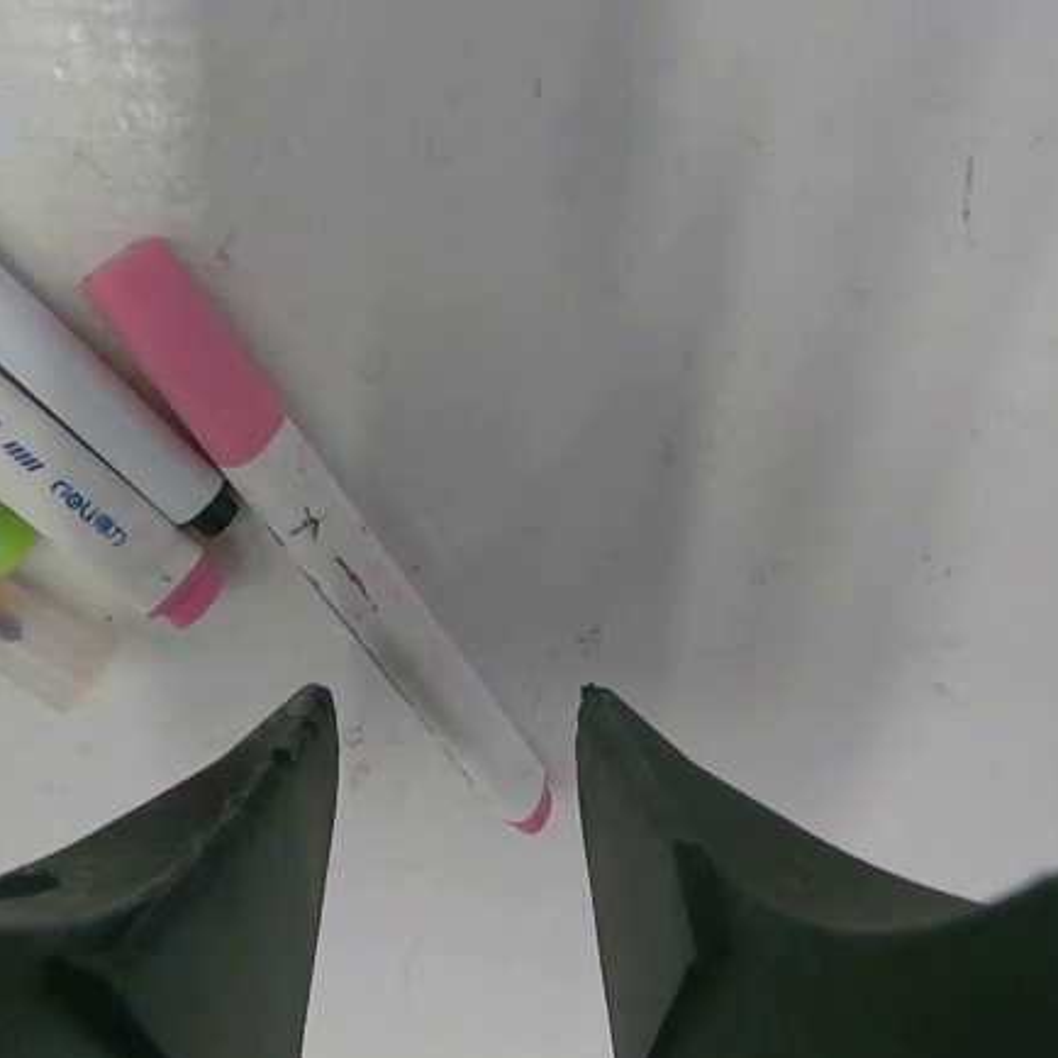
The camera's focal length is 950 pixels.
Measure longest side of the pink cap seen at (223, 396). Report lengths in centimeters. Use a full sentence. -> The actual length of the pink cap seen at (223, 396) is close to 3.1 cm.
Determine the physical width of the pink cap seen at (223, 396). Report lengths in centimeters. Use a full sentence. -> The pink cap seen at (223, 396) has a width of 1.3 cm.
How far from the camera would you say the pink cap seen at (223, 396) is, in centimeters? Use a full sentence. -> The image puts the pink cap seen at (223, 396) at a depth of 13.0 cm.
